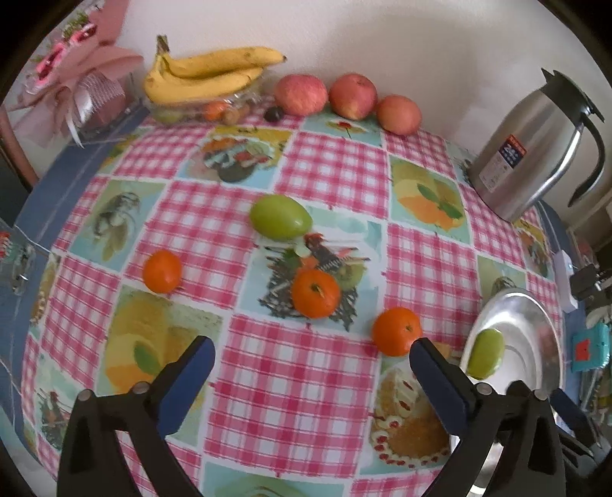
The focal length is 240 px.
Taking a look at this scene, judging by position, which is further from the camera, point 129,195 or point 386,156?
point 386,156

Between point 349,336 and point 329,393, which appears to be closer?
point 329,393

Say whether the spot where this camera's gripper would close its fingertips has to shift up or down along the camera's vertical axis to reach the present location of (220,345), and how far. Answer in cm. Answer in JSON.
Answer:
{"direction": "down", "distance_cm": 2.5}

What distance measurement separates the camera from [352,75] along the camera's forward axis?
26.1cm

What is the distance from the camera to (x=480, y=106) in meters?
0.256

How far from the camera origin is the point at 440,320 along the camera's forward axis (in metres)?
0.196

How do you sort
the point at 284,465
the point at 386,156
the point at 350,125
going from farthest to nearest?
the point at 350,125 → the point at 386,156 → the point at 284,465

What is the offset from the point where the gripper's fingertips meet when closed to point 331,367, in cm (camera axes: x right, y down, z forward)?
(1.7, 4.2, 4.0)

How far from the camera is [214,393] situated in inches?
5.92

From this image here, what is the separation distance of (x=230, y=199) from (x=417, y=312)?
0.212 meters

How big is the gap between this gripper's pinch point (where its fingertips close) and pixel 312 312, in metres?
0.037

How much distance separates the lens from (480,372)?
0.156 meters

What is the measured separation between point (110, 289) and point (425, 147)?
463mm

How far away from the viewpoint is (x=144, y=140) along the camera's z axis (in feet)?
0.824

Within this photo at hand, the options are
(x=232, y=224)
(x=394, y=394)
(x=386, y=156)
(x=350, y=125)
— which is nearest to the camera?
(x=394, y=394)

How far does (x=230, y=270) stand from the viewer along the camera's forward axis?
0.632 ft

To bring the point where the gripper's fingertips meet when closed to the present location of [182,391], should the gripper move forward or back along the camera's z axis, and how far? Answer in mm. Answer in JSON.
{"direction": "back", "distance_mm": 59}

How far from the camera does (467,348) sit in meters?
0.154

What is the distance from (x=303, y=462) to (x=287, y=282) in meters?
0.151

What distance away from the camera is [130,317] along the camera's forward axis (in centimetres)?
16.1

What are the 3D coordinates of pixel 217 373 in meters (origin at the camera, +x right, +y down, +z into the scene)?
(-0.071, 0.080, 0.157)

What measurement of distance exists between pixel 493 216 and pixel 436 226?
0.461 feet

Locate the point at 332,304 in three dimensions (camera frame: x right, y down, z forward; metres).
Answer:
(0.016, 0.025, 0.168)

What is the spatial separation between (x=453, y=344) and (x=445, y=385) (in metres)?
0.146

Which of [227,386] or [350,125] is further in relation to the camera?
[350,125]

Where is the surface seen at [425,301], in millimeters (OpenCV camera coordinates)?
(109, 30, 202)
